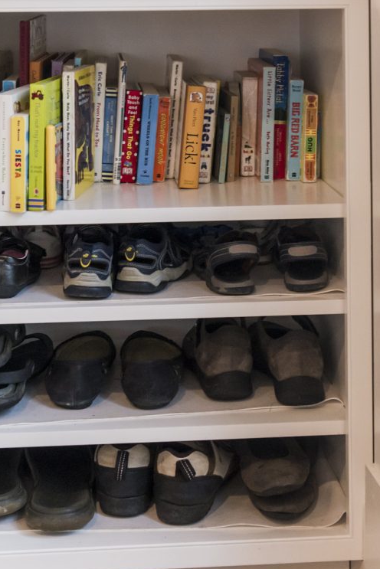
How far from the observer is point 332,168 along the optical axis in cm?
138

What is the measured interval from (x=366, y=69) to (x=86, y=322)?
0.70 metres

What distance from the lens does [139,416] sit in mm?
1325

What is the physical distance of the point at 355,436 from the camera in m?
1.28

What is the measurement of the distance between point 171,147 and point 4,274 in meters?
0.38

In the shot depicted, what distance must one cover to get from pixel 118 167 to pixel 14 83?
0.23m

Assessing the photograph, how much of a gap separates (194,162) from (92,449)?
485 millimetres

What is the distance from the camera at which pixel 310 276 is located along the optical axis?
51.8 inches

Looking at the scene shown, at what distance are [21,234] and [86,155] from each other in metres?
0.20

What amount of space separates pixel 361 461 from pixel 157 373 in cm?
31

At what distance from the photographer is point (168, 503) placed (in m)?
1.32

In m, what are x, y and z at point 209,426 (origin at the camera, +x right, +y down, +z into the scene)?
(0.03, 0.20, 1.29)

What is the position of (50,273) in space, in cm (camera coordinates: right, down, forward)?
(-22, -2, 146)

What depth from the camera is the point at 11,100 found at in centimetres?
122

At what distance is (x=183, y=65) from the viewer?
1564mm

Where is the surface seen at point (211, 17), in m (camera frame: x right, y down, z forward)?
(0.04, -0.47, 1.57)

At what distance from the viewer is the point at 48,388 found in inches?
53.4

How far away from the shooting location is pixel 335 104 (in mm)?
1329
